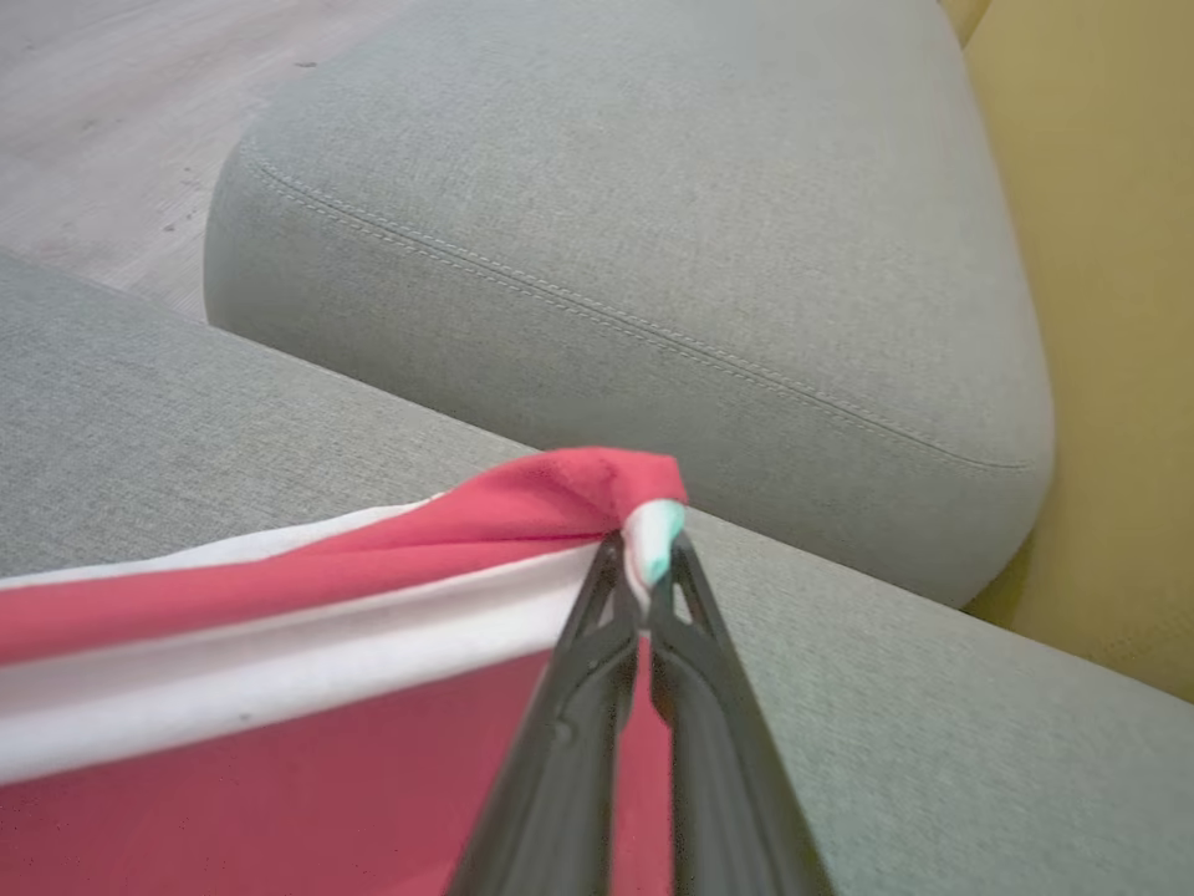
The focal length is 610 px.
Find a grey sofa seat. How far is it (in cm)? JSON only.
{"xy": [617, 219], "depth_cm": 34.6}
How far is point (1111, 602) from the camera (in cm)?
37.2
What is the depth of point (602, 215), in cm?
34.4
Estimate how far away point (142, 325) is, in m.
0.21
